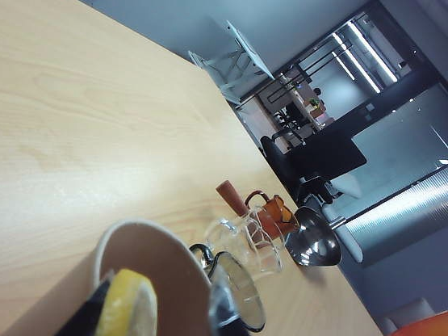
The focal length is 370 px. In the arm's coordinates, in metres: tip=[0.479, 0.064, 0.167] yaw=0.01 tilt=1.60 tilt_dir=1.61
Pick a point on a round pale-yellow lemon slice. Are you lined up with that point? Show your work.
Round pale-yellow lemon slice: at (127, 312)
Spot straight below the gripper: (151, 303)
Error right in the picture ≈ -0.008 m
Error up in the picture ≈ -0.009 m
Picture right, in the arm's axes = (cos(yaw), sin(yaw)) = (cos(0.01), sin(0.01)) = (1.000, 0.010)
Picture up, in the arm's axes = (-sin(yaw), cos(yaw)) = (-0.010, 1.000)
Move = error right × picture right + error up × picture up = -0.008 × (1.000, 0.010) + (-0.009) × (-0.010, 1.000) = (-0.008, -0.009) m
New position = tip + move = (0.479, 0.064) + (-0.008, -0.009) = (0.471, 0.055) m
Distance to move = √((-0.008)² + (-0.009)²) = 0.012 m
Lined up (within 0.02 m)? 0.012 < 0.02, so yes
